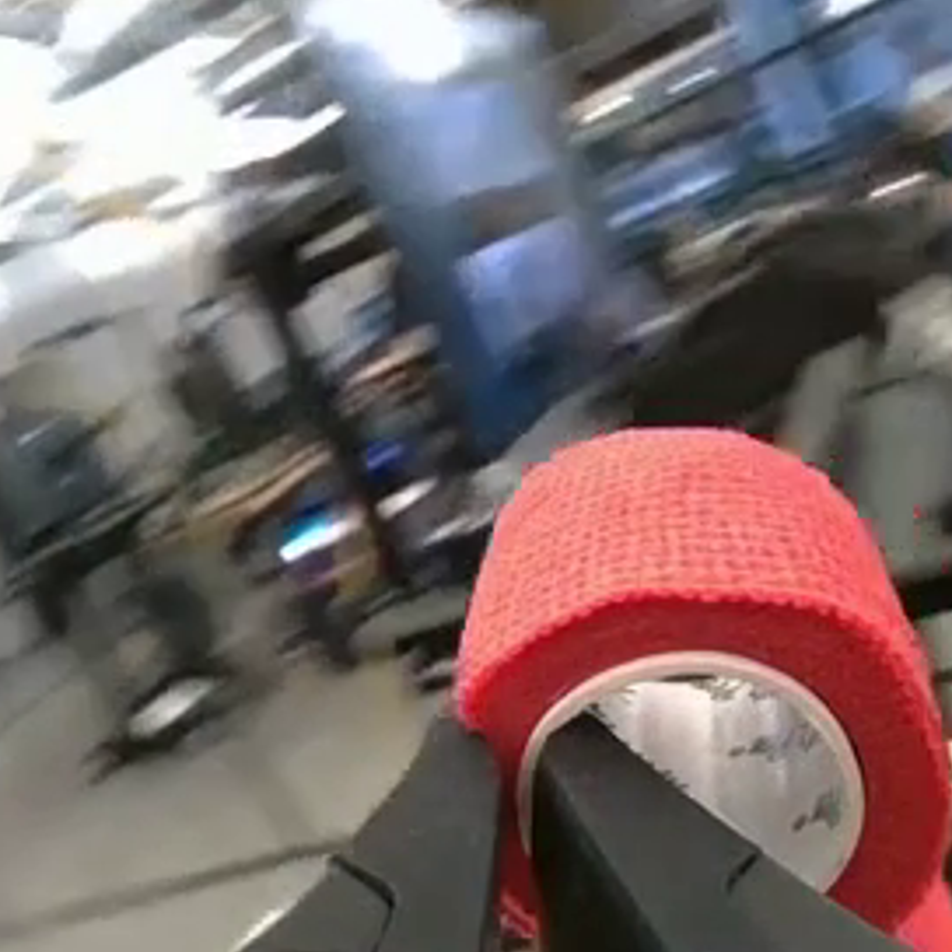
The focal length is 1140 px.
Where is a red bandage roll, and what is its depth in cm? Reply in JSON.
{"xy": [684, 561], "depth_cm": 10.0}
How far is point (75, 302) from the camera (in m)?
4.95
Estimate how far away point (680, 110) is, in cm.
433.3
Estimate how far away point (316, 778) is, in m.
3.69
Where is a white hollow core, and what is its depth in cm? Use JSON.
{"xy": [715, 715], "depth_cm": 10.3}
